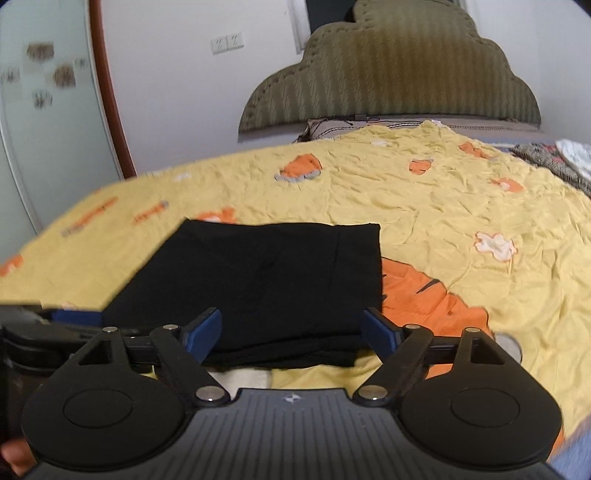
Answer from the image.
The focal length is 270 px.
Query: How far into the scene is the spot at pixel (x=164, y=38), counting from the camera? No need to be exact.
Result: Approx. 111 centimeters.
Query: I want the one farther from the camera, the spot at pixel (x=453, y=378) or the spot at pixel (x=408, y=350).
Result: The spot at pixel (x=408, y=350).
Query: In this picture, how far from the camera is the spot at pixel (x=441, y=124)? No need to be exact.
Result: Approx. 90 centimeters.
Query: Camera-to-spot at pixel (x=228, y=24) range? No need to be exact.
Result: Approx. 112 centimeters.
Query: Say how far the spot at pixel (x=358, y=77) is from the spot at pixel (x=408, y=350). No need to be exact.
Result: Approx. 155 centimeters.
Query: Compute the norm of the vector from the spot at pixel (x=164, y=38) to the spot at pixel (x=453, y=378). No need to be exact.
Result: Approx. 180 centimeters.
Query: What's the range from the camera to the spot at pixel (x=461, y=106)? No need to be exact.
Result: Approx. 132 centimeters.
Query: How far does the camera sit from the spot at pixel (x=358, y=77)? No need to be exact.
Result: Approx. 126 centimeters.
